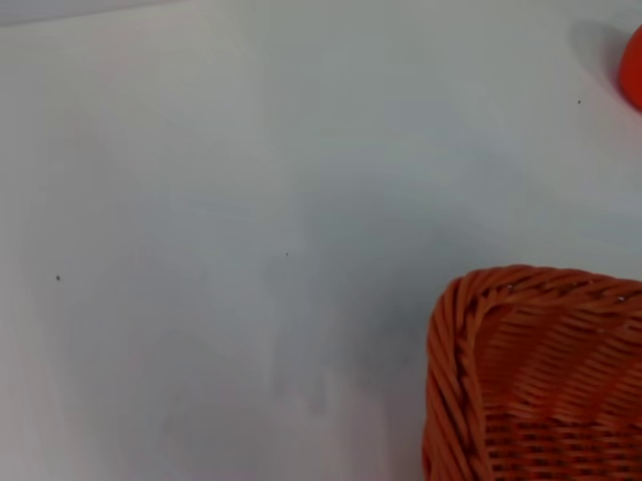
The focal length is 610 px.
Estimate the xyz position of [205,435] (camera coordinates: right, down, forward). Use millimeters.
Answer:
(-44, 77, 246)

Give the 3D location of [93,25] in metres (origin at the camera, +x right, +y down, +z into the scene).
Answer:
(-0.121, -0.120, 0.338)

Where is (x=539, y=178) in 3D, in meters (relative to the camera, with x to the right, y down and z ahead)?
(0.138, -0.040, 0.377)

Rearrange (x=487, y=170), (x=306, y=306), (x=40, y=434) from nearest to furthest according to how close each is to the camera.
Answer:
(x=40, y=434), (x=306, y=306), (x=487, y=170)

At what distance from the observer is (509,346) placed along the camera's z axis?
0.257 meters

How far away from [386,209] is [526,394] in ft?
0.379

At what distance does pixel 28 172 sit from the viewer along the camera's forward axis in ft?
0.926

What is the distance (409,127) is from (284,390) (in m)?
0.183

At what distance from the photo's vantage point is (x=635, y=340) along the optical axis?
25.3cm

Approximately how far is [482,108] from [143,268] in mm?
241

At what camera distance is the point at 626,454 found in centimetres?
28.8

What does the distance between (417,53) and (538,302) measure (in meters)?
0.229

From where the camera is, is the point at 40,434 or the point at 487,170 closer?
the point at 40,434

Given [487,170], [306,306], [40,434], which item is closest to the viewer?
[40,434]

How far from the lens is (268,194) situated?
12.35 inches

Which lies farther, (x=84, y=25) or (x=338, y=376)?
(x=84, y=25)

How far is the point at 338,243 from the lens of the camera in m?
0.311

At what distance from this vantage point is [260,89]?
13.76 inches

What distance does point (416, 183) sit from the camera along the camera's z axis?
0.347m

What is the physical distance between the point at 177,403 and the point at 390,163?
179 mm

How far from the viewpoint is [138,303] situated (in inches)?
10.45

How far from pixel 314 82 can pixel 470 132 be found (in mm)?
102

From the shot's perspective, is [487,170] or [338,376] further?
[487,170]
